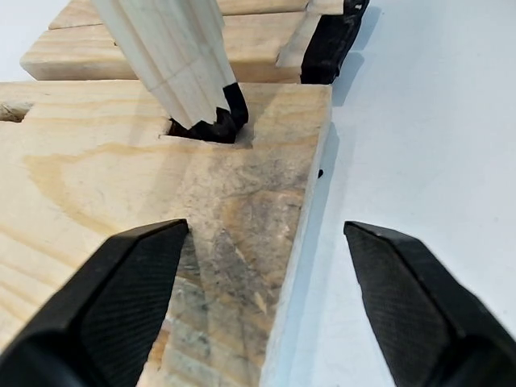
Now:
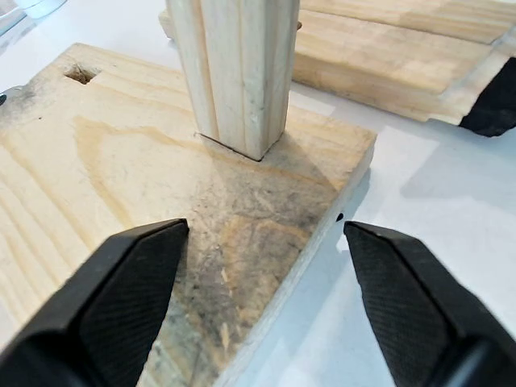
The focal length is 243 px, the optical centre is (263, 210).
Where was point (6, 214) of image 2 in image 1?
out of view
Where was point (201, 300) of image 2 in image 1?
moved
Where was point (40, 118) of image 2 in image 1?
out of view
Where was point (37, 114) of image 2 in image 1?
out of view
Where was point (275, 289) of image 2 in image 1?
moved
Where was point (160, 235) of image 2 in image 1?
on the gripper
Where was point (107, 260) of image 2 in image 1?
on the gripper
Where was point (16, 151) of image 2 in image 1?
out of view
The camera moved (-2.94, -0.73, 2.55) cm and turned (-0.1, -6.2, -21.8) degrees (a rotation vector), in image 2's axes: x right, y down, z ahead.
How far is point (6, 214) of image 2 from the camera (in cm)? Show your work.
In image 1: out of view, so can't triangulate
Depth by eye ≈ 12.1 cm
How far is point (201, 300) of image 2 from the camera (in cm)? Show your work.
In image 1: it moved, so can't triangulate
Depth by eye ≈ 8.7 cm
